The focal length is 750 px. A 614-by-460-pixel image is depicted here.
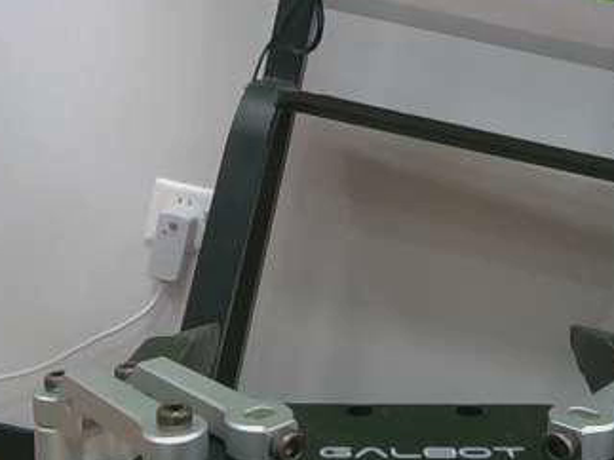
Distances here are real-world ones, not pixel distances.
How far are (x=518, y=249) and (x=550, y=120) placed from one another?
0.567ft

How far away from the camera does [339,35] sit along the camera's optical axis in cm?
92.7

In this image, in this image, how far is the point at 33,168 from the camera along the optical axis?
3.243ft

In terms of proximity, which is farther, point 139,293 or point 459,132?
point 139,293

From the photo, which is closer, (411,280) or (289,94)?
(289,94)

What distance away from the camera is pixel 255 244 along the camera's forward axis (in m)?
0.854

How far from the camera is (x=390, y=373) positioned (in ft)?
3.294

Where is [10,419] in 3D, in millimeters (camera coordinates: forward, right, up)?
(1055, -399, -254)

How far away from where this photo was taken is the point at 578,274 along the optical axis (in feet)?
3.155

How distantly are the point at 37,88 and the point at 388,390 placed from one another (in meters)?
0.604

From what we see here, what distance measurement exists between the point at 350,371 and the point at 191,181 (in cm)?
32.8

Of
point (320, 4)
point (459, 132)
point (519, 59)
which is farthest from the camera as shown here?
point (519, 59)

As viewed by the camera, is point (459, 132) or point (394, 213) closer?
point (459, 132)

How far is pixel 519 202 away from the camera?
3.116ft

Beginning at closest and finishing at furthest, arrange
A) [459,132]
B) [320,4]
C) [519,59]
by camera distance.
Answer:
1. [459,132]
2. [320,4]
3. [519,59]

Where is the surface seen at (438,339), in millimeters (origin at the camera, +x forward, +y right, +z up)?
(991, 174, -144)

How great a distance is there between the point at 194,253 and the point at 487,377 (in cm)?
41.9

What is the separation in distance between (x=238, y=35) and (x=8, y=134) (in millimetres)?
326

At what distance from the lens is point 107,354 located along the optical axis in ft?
3.374

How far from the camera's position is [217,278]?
713mm

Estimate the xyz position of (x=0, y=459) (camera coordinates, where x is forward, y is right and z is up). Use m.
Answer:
(1.056, -0.410, -0.306)

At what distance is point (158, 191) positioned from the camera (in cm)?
97.6

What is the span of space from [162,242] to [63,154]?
17.7 centimetres
